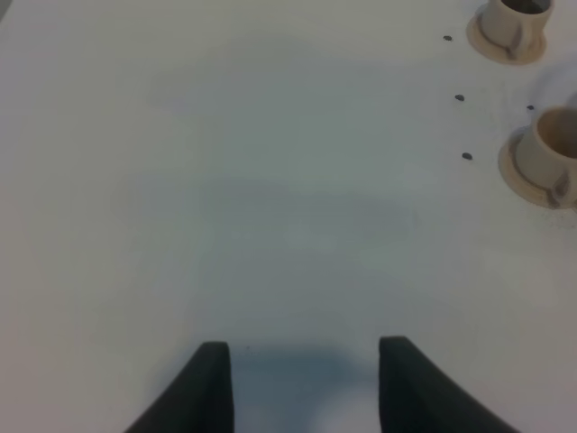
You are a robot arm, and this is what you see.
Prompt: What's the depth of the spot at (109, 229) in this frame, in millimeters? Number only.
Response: 357

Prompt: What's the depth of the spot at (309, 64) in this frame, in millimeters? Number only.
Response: 466

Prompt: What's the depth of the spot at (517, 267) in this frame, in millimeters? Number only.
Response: 366

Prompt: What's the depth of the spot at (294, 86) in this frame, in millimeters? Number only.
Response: 449

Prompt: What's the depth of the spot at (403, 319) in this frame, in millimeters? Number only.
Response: 337

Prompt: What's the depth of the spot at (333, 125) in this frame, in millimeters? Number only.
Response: 428

